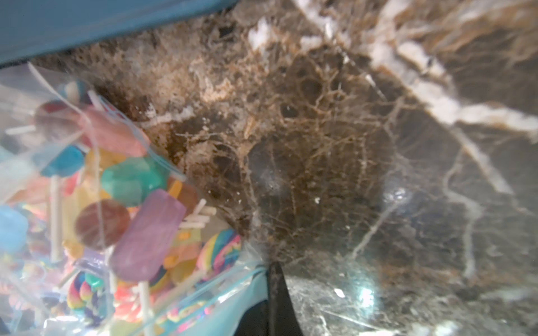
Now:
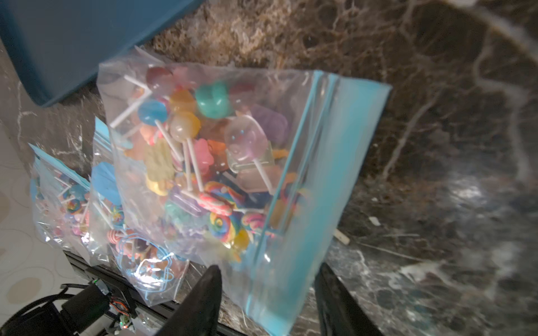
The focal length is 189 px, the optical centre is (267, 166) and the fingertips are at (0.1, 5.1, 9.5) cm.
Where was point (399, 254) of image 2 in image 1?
[359, 322]
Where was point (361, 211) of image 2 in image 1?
[327, 283]
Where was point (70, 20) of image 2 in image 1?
out of view
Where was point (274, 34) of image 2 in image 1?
[246, 91]
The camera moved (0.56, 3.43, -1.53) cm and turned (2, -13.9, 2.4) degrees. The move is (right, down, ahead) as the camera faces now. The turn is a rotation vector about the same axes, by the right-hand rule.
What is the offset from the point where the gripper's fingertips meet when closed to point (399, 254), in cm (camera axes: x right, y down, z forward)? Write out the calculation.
In image 1: (359, 322)
Lens distortion: small
Corrected for the turn = (359, 322) rotated by (-2, 13.9, -2.4) degrees = (438, 357)
Parallax in y = 357 − 254 = 103 px
Pixels from centre = 357 − 166 = 191 px
Depth = (focal length × move down − pixels from centre × move ahead) ÷ parallax = (189 × 3.43 − 191 × (-1.53)) ÷ 103 = (648.27 − (-292.23)) ÷ 103 = 940.5 ÷ 103 = 9.1 cm
Right of the camera ≈ 6.4 cm
Down from the camera ≈ 4.0 cm
Offset = (right, down, depth) − fingertips = (6.4, 4.0, 9.1) − (0.1, 5.1, 9.5) = (6.3, -1.1, -0.4) cm
Between the fingers? no
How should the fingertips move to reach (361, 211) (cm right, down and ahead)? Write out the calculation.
In image 1: (327, 283)
Lens distortion: small
Corrected for the turn = (327, 283) rotated by (-2, 13.9, -2.4) degrees = (391, 304)
Parallax in y = 304 − 211 = 93 px
Pixels from centre = 304 − 166 = 138 px
Depth = (focal length × move down − pixels from centre × move ahead) ÷ parallax = (189 × 3.43 − 138 × (-1.53)) ÷ 93 = (648.27 − (-211.14)) ÷ 93 = 859.41 ÷ 93 = 9.2 cm
Right of the camera = (x − centre x) × depth ÷ focal length = (361 − 267) × 9.2 ÷ 189 = 4.6 cm
Down from the camera = (y − centre y) × depth ÷ focal length = (211 − 166) × 9.2 ÷ 189 = 2.2 cm
Offset = (right, down, depth) − fingertips = (4.6, 2.2, 9.2) − (0.1, 5.1, 9.5) = (4.5, -2.9, -0.3) cm
Between the fingers? no
